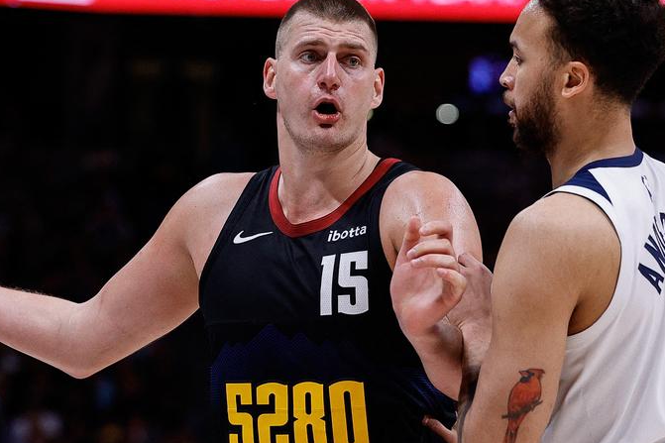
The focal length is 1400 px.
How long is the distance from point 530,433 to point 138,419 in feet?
40.0

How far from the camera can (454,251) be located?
131 inches

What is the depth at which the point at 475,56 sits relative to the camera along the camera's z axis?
23090 millimetres

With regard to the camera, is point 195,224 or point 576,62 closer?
point 576,62

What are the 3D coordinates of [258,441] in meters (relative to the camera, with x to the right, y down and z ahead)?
(-0.20, 0.58, 3.69)

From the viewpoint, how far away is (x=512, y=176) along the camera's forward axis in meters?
20.2

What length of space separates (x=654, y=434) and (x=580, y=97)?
0.76 m

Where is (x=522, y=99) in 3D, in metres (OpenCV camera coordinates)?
(0.43, -0.28, 3.19)

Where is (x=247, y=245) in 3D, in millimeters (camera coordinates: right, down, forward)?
(-242, 68, 3957)

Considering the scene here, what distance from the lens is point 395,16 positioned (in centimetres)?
1789

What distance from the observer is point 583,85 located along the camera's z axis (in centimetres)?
313

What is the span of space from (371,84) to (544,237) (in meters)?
1.29

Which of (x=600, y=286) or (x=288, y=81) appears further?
(x=288, y=81)

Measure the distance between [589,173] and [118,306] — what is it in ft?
5.71

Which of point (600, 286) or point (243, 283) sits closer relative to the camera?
point (600, 286)

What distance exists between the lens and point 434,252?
3.05 m

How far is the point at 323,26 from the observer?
3994mm

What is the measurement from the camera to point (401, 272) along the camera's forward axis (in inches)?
122

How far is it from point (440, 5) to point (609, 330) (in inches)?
598

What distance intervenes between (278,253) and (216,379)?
39cm

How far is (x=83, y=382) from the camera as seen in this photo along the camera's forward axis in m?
15.5
